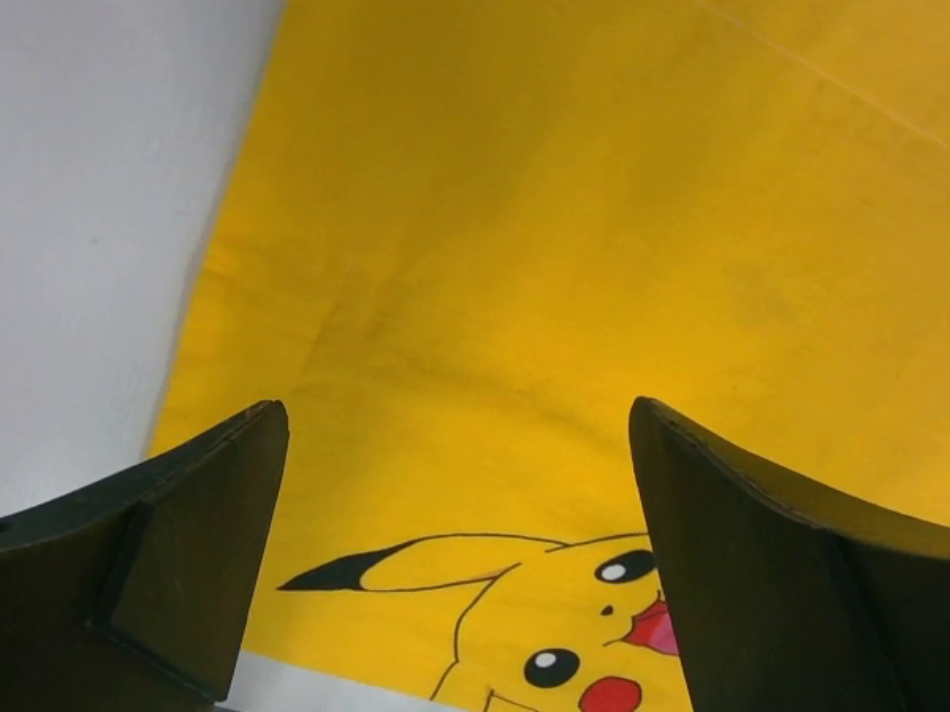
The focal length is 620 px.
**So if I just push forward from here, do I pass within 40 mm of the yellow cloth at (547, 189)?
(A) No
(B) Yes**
(B)

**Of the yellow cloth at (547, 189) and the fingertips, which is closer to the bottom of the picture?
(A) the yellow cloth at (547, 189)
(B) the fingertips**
(B)

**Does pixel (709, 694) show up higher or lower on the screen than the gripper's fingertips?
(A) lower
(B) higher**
(A)

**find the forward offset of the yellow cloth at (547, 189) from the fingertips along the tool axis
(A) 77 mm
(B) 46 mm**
(A)

